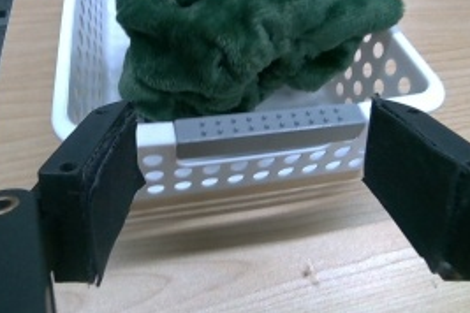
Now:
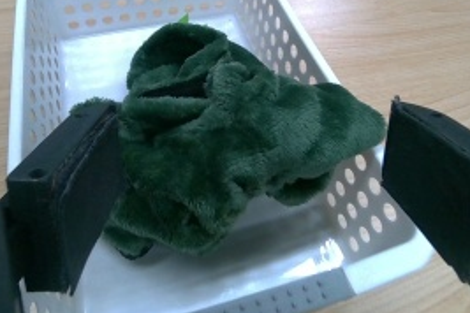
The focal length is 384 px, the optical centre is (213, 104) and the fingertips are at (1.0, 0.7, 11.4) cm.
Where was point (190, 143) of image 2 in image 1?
out of view
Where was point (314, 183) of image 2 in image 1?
[332, 60]
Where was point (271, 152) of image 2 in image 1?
[298, 2]
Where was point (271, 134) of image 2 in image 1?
out of view
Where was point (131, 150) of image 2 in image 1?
[170, 8]
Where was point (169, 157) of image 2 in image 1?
[205, 7]
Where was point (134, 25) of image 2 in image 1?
out of view
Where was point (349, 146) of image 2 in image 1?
[368, 14]
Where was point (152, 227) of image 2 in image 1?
[183, 75]
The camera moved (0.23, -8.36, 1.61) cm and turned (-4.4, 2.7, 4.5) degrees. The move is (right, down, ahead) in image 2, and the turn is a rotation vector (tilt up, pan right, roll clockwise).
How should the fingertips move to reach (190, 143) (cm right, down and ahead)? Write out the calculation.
In image 1: out of view, so can't triangulate
Depth ≈ 16.7 cm
Right of the camera = (x - centre x) * depth / focal length = (190 - 213) * 16.7 / 384 = -1.0 cm
Down from the camera = (y - centre y) * depth / focal length = (143 - 104) * 16.7 / 384 = 1.7 cm
Offset = (right, down, depth) - fingertips = (-1.0, 1.7, 16.7) - (1.0, 0.7, 11.4) = (-2.0, 1.0, 5.3) cm
Between the fingers? no
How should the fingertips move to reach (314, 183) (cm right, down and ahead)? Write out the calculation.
In image 1: (332, 60)
Lens distortion: small
Without the rotation = (332, 60) rotated by (4.4, -2.7, -4.5) degrees = (309, 22)
Shift in y = 22 - 183 = -161 px
Pixels from centre = 22 - 104 = -82 px
Depth = (focal length * move down - pixels from centre * move ahead) / shift = (384 * (-8.36) - (-82) * 1.61) / (-161) = (-3210.24 - (-132.02)) / (-161) = -3078.22 / (-161) = 19.1 cm
Right of the camera = (x - centre x) * depth / focal length = (314 - 213) * 19.1 / 384 = 5.0 cm
Down from the camera = (y - centre y) * depth / focal length = (183 - 104) * 19.1 / 384 = 3.9 cm
Offset = (right, down, depth) - fingertips = (5.0, 3.9, 19.1) - (1.0, 0.7, 11.4) = (4.0, 3.2, 7.7) cm
Between the fingers? no
